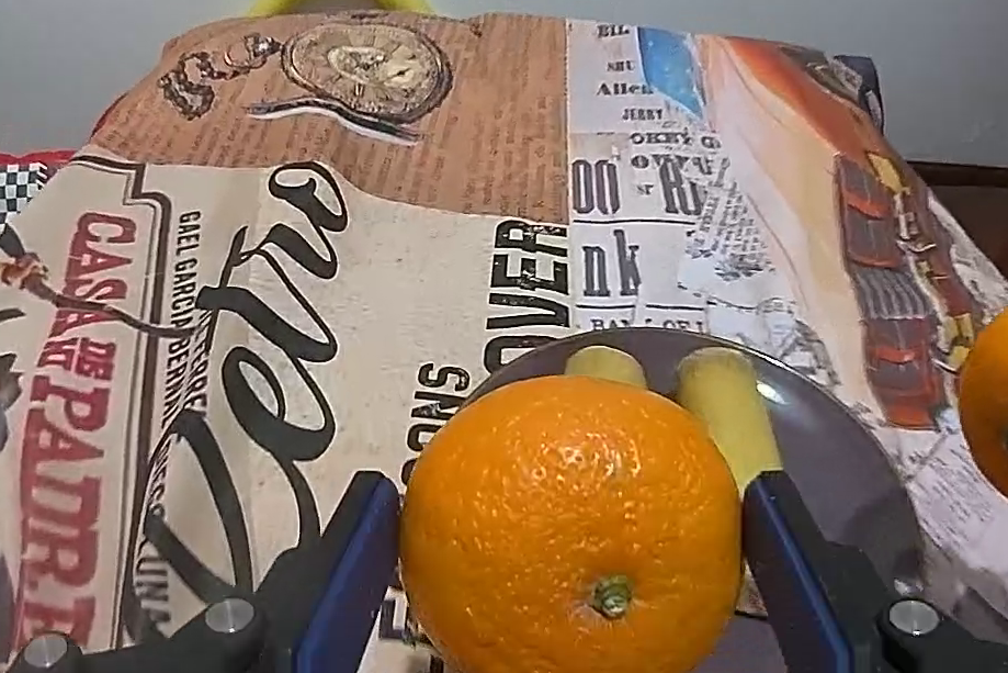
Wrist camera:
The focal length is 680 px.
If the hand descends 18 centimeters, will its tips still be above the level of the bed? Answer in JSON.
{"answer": false}
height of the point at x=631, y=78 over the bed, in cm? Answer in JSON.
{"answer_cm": 2.7}
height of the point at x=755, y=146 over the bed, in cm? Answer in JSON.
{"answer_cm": 2.3}
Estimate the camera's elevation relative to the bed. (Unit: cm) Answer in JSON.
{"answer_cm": 22.3}
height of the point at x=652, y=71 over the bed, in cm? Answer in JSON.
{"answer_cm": 3.2}
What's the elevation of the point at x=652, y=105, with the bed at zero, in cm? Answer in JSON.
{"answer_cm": 2.2}
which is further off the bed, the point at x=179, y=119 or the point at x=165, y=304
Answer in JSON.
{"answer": "point at x=179, y=119"}
